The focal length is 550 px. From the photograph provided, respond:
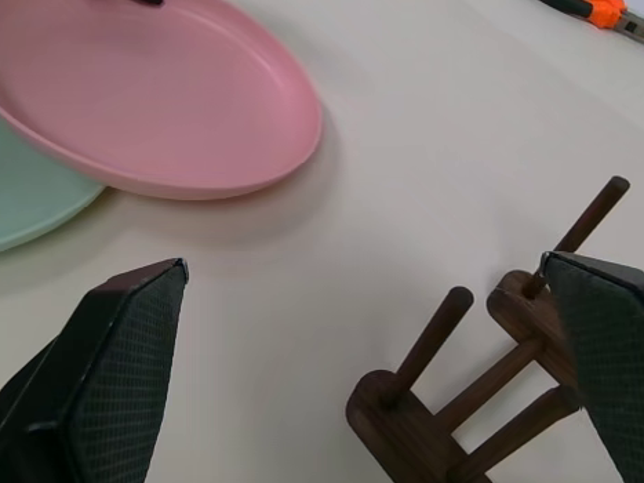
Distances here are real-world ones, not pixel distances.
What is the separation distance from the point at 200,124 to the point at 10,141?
99mm

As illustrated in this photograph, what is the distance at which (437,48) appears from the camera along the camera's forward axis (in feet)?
1.424

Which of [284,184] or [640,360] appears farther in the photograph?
[284,184]

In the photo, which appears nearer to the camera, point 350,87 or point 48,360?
point 48,360

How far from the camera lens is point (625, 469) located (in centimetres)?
8.1

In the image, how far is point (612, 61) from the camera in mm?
484

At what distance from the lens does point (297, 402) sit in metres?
0.229

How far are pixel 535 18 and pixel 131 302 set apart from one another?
0.531 m

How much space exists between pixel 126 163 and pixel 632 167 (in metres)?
0.337

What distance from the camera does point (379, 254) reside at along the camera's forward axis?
28.7cm

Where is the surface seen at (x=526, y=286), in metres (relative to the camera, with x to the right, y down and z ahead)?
(0.101, 0.022, 0.272)

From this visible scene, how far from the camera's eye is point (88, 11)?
1.072 ft

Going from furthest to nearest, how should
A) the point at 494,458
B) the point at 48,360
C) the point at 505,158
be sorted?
the point at 505,158 > the point at 494,458 > the point at 48,360

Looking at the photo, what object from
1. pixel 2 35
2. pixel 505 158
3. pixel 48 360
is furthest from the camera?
pixel 505 158

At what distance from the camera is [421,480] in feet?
0.681

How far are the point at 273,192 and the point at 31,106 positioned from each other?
130mm

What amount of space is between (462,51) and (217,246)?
0.286 meters

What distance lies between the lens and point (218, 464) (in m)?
0.207

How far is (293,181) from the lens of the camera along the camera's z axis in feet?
1.004

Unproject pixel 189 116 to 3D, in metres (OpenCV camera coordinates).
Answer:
(-0.077, -0.072, 0.314)

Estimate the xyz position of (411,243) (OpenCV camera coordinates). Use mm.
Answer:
(49, 1, 297)

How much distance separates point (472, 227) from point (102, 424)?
0.273 m

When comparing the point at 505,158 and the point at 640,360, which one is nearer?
the point at 640,360
